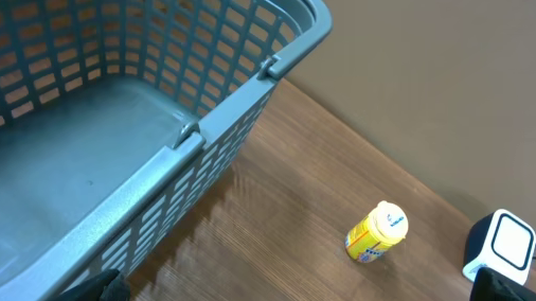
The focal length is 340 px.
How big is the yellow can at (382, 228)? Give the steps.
Actual size ≈ 10.6 cm
Endpoints: (352, 258), (402, 210)
Size in the image = sqrt((402 - 352)^2 + (258 - 210)^2) = 69 px
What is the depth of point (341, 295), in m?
0.485
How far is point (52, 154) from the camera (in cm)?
41.8
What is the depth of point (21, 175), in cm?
39.1
